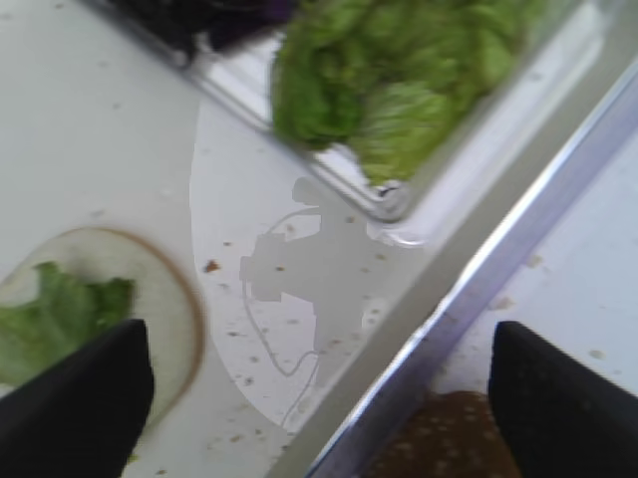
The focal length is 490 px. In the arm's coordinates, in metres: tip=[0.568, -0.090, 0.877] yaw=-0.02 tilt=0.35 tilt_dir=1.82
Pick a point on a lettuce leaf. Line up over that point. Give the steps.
Lettuce leaf: at (45, 329)
Spot straight below the gripper: (340, 286)
Offset right in the image ~ -0.120 m
Offset up in the image ~ -0.015 m
Image right, in the arm's axes = (cos(yaw), sin(yaw)) = (cos(-0.02), sin(-0.02)) = (1.000, -0.020)
Image up, in the arm's axes = (-sin(yaw), cos(yaw)) = (0.020, 1.000)
Move = offset right * image right + offset up * image up = -0.120 * (1.000, -0.020) + (-0.015) * (0.020, 1.000) = (-0.120, -0.013) m
Target = tip + move = (0.568, -0.090) + (-0.120, -0.013) = (0.448, -0.103) m
Length of the move = sqrt((-0.120)**2 + (-0.013)**2) = 0.121 m
Lined up before moving (within 0.02 m)? 0.121 >= 0.02, so no
